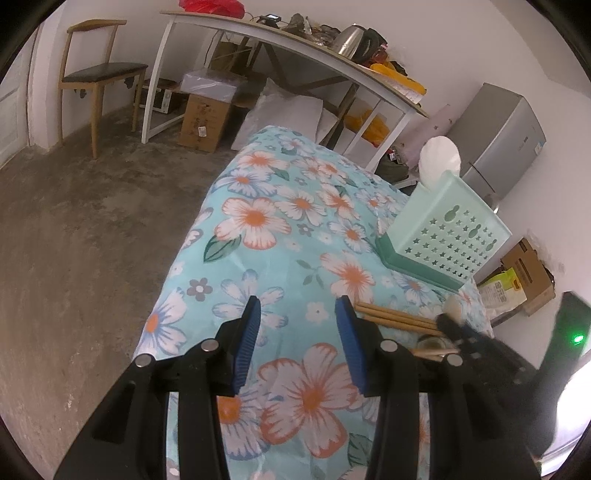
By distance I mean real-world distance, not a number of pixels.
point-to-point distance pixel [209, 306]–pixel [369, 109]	83.1 inches
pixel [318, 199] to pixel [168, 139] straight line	46.3 inches
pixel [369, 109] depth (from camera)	65.6 inches
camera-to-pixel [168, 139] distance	39.8 inches
